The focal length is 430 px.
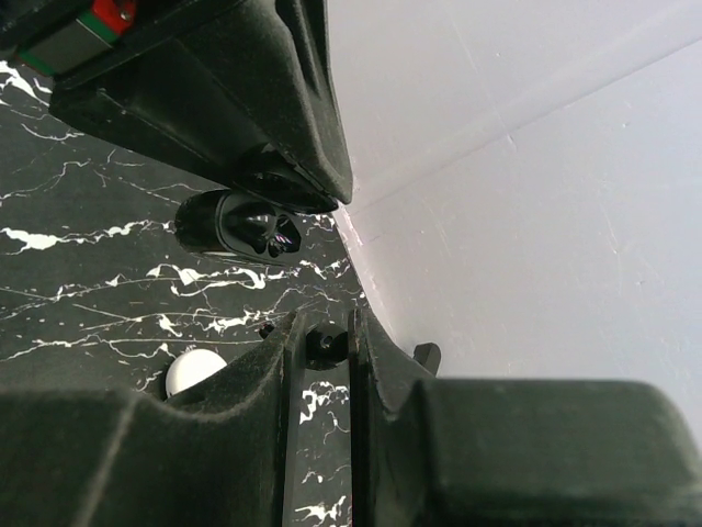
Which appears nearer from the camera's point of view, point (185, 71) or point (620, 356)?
point (185, 71)

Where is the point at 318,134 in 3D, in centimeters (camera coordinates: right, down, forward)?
(-0.9, -3.6, 11.7)

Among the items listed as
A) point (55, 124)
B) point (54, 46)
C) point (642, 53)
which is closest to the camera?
point (54, 46)

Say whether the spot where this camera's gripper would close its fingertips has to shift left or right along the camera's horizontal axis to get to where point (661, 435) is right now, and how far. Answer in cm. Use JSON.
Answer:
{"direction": "right", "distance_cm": 3.1}

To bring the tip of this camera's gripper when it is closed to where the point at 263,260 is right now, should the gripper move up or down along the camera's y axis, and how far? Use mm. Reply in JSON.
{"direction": "up", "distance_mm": 19}

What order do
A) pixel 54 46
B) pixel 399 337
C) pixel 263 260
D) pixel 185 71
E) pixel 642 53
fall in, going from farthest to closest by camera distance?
pixel 399 337 > pixel 642 53 > pixel 263 260 > pixel 185 71 > pixel 54 46

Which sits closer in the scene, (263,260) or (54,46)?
(54,46)

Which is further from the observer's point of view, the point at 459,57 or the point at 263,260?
the point at 459,57

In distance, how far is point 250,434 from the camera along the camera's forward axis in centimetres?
5.1

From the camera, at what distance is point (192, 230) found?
0.129 m

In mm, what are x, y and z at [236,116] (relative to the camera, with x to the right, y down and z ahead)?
(-35, -45, 129)

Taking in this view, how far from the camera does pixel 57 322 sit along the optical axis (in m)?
0.262

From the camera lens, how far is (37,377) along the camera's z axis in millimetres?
243

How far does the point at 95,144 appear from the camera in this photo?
1.089ft

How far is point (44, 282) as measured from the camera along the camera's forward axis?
0.869 ft

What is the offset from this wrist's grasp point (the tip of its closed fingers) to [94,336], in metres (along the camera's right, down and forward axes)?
(-0.158, 0.028, 0.127)

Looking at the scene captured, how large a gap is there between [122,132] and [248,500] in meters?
0.102

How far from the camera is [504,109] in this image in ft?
1.627

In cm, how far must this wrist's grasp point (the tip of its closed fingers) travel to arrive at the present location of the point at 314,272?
34.7

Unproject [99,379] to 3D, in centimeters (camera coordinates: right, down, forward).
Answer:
(-15.9, 7.0, 26.9)

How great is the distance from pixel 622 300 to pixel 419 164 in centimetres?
27.8

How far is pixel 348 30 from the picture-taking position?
1.889ft

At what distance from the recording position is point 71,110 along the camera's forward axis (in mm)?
109

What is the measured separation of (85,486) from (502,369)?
0.549 meters

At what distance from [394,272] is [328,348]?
17.63 inches

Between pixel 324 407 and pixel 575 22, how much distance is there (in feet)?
1.559
